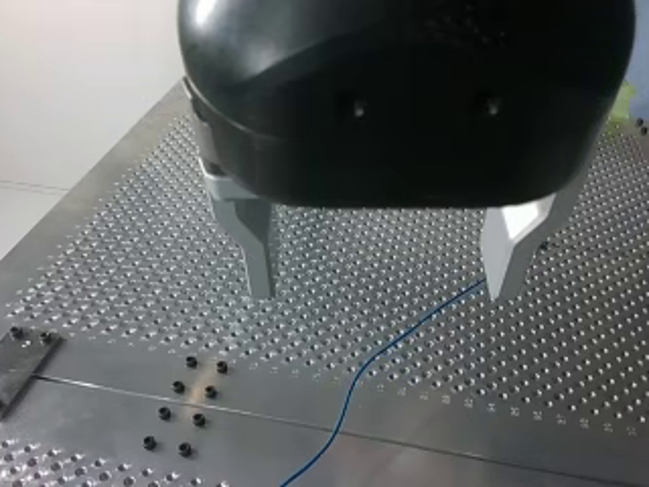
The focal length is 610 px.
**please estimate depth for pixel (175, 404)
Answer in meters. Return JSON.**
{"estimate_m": 0.534}

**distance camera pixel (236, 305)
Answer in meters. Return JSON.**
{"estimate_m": 0.638}

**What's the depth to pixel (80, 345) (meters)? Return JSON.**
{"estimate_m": 0.586}

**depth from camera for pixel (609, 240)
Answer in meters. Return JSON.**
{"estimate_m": 0.753}

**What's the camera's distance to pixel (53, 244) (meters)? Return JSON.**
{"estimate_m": 0.709}

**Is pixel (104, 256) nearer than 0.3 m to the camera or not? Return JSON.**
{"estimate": false}

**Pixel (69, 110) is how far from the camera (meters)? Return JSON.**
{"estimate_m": 1.820}

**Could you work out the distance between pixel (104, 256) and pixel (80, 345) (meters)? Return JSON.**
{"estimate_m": 0.137}

